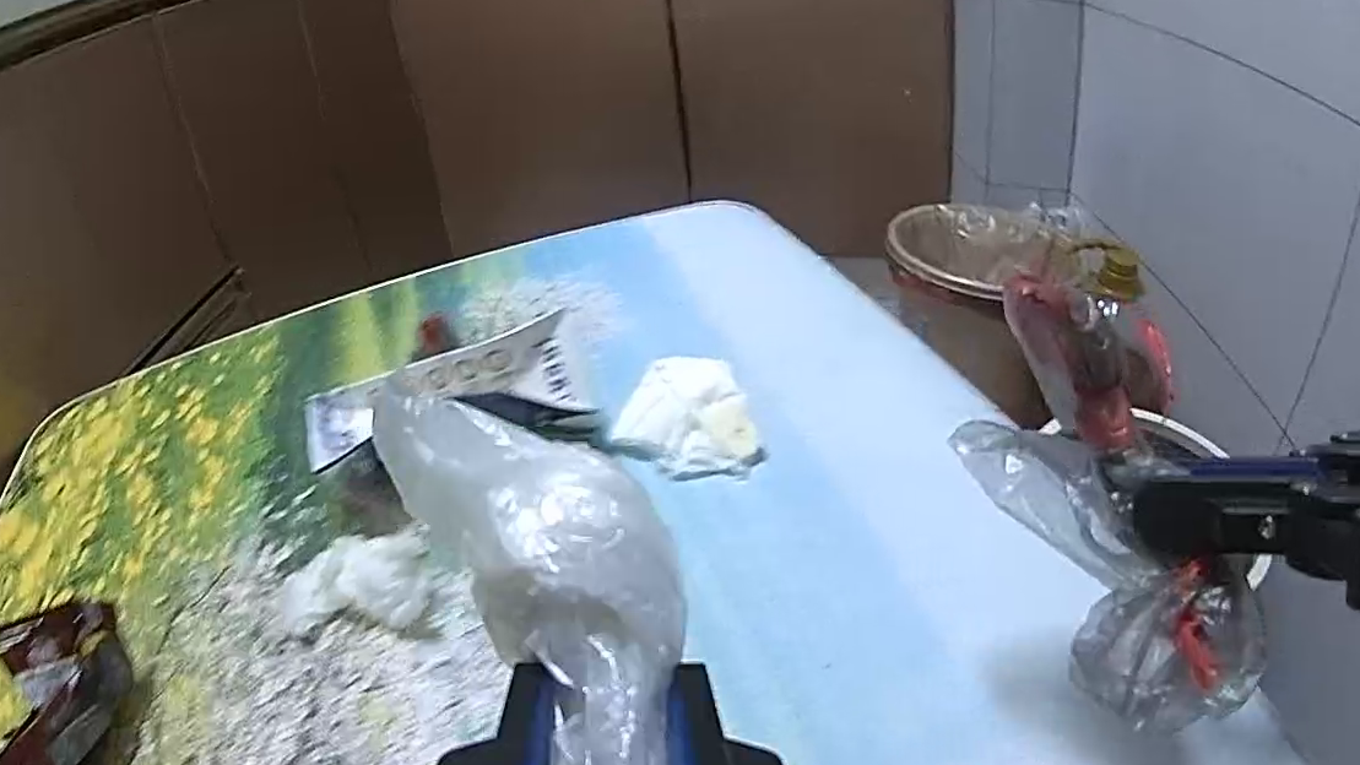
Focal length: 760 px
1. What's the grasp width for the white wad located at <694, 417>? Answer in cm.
6.2 centimeters.
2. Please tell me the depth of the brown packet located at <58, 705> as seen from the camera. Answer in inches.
8.4 inches.
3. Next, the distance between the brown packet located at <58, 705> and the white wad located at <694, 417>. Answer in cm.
28.9 centimeters.
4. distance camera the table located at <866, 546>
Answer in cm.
27.6 centimeters.
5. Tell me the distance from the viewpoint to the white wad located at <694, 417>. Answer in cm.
33.2 centimeters.
